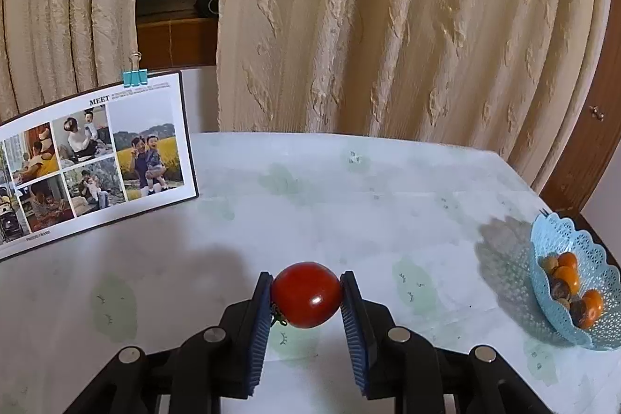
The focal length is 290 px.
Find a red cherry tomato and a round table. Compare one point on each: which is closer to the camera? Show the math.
Red cherry tomato: at (306, 294), depth ≈ 10.8 cm
Round table: at (357, 197), depth ≈ 35.2 cm
Comparison: 10.8 < 35.2
Answer: red cherry tomato
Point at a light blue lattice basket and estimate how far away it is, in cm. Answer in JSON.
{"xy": [539, 277], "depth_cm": 22.1}
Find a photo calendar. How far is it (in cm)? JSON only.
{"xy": [76, 169], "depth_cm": 22.6}
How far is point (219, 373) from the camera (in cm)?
6.7
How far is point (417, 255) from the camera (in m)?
0.29
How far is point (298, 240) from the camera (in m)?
0.29
